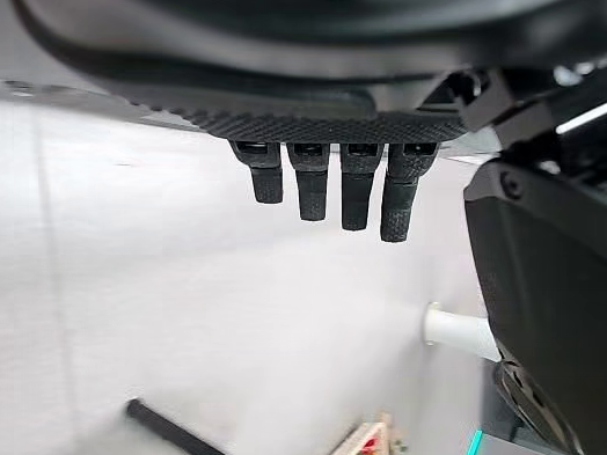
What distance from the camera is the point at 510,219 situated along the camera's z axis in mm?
62

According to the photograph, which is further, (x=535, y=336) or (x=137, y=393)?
(x=137, y=393)

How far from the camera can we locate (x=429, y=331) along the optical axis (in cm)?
186.2

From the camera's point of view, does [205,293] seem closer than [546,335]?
No

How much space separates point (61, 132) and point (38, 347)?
0.325 metres

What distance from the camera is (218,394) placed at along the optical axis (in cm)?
81.2

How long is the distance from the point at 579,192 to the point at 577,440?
5.2cm

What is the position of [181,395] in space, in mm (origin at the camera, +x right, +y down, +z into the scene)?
(-252, 349, 736)

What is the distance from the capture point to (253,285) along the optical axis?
895mm

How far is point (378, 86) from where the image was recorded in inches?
2.16

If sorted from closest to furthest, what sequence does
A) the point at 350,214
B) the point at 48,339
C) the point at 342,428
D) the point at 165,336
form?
the point at 350,214 → the point at 48,339 → the point at 165,336 → the point at 342,428

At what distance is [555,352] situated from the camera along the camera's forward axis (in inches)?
2.43

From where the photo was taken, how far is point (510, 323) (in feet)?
0.233

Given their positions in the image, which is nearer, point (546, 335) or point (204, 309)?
point (546, 335)

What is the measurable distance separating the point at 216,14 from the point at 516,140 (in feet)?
0.172

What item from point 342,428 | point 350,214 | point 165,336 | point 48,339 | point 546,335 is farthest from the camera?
point 342,428

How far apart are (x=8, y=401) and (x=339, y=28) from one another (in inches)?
27.14

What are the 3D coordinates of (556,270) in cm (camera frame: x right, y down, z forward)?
(4.2, 0.7, 5.6)

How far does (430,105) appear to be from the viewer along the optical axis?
0.074 meters

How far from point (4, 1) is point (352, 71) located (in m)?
0.300

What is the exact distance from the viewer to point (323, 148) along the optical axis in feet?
0.422

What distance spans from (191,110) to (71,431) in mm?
713

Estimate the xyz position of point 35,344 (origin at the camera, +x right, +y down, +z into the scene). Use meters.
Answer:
(-0.396, 0.174, 0.544)
